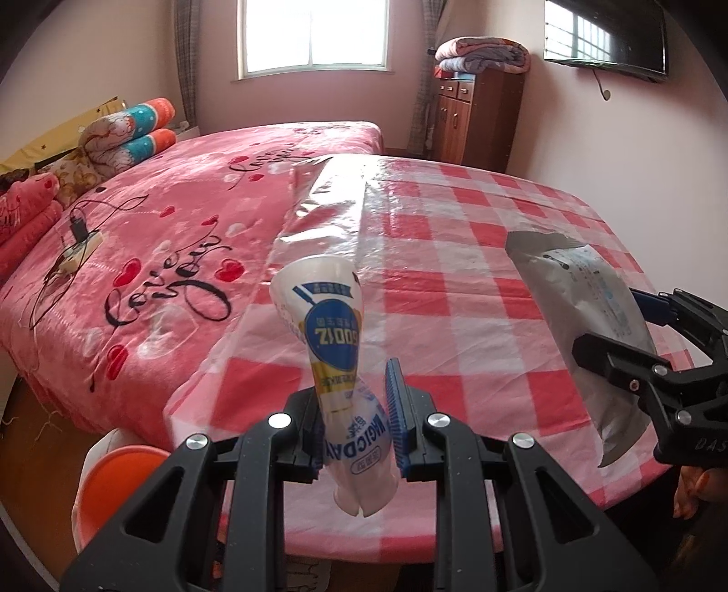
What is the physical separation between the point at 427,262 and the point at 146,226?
70.7 cm

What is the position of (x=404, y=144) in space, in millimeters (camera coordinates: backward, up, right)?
(-2409, 1483, 440)

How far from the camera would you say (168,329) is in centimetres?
31.6

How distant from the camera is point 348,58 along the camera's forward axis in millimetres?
1904

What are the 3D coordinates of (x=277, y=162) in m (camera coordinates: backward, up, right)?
(-0.786, 0.424, -0.258)

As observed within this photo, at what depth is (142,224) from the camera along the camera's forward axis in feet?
1.880

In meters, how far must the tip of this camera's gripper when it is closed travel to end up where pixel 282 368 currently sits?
0.080

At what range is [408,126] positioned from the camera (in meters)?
2.275

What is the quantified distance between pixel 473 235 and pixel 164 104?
2.236 m

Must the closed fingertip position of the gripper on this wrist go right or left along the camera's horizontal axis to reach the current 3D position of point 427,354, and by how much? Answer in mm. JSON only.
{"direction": "right", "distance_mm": 51}

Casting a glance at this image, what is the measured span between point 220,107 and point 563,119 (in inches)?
114.06

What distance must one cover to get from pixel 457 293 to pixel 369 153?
34.61 inches

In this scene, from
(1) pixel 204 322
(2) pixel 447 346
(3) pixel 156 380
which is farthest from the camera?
(1) pixel 204 322

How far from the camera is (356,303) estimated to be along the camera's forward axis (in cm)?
9.4

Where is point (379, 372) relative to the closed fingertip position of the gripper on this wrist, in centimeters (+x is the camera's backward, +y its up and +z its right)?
(-5.9, -1.8, 1.4)

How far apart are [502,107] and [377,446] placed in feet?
5.829

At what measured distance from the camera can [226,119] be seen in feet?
7.196

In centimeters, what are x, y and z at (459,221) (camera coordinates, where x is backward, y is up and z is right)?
(-33.9, 9.9, 13.1)

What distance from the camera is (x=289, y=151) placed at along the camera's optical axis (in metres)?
0.892

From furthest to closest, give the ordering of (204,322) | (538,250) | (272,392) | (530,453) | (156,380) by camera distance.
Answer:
(204,322)
(156,380)
(272,392)
(538,250)
(530,453)

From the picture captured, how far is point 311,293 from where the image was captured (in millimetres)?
86

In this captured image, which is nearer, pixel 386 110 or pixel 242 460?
pixel 242 460

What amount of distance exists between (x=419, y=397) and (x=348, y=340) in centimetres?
3.4

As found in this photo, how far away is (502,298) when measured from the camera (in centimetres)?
24.3

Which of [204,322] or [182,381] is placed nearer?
[182,381]

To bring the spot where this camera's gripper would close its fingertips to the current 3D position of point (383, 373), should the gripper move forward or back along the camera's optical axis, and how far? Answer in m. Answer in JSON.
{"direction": "forward", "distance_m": 0.059}

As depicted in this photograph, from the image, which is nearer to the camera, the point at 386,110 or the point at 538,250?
the point at 538,250
